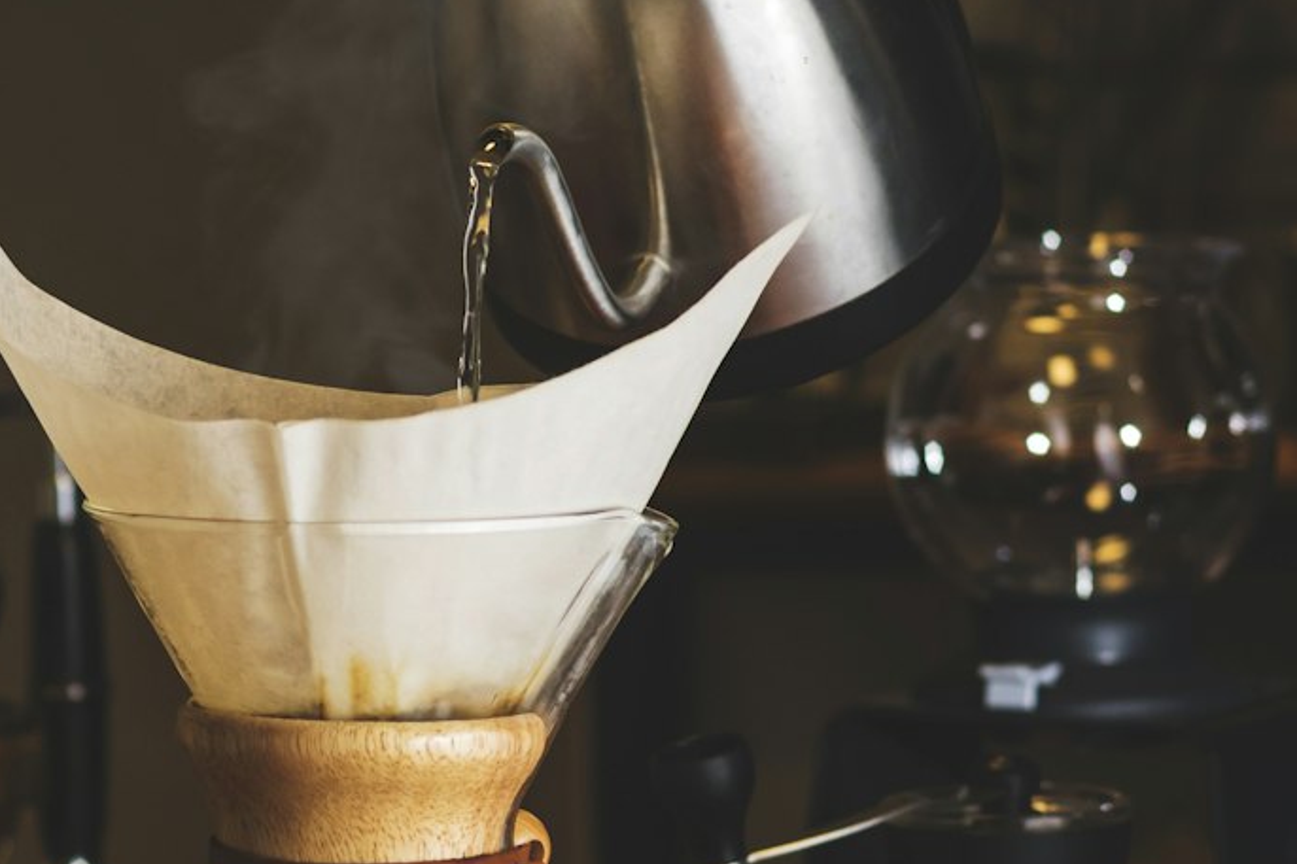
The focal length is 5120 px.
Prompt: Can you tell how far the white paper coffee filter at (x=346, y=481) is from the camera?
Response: Roughly 1.16 meters.

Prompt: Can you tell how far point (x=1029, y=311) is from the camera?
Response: Roughly 2.00 meters.

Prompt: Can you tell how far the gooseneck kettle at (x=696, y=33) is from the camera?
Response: Roughly 1.36 meters.

